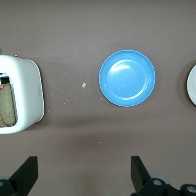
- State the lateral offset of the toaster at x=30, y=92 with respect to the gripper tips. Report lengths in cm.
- About 18.6 cm left, I think.
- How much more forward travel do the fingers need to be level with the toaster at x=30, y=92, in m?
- 0.321 m.
